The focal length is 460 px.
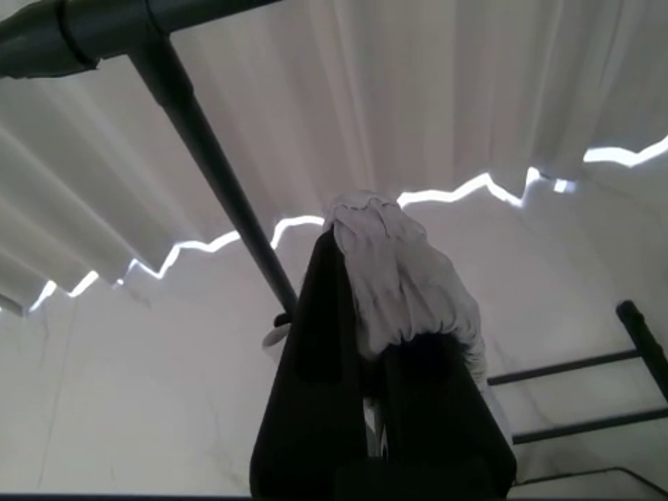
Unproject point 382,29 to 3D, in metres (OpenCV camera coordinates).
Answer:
(0.105, -0.483, 0.992)

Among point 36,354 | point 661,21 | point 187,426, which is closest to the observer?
point 661,21

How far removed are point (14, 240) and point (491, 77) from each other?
1.46 metres

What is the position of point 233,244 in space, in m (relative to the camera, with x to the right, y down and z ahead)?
(-0.350, -0.022, 1.558)

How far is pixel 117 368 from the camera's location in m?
1.41

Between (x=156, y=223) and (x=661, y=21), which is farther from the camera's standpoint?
(x=156, y=223)

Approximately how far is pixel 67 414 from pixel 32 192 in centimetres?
68.8

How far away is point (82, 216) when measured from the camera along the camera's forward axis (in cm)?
132.4

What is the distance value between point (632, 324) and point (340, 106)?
927mm

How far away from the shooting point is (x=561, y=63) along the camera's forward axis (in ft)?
3.67

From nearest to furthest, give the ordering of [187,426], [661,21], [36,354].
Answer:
[661,21] < [187,426] < [36,354]

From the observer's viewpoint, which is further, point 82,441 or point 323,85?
point 82,441

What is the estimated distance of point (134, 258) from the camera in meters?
1.53

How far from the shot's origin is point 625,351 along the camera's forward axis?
3.814ft

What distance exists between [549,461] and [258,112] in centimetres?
108.8

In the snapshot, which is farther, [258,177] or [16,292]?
[16,292]

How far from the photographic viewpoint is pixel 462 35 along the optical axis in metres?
1.03

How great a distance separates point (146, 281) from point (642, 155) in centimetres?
167.2

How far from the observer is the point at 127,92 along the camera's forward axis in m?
1.01

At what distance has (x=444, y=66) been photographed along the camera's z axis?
1.09 meters

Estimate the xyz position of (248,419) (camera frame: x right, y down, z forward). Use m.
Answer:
(-0.240, 0.475, 1.257)

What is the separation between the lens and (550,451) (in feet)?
3.52

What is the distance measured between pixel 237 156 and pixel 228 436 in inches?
30.64
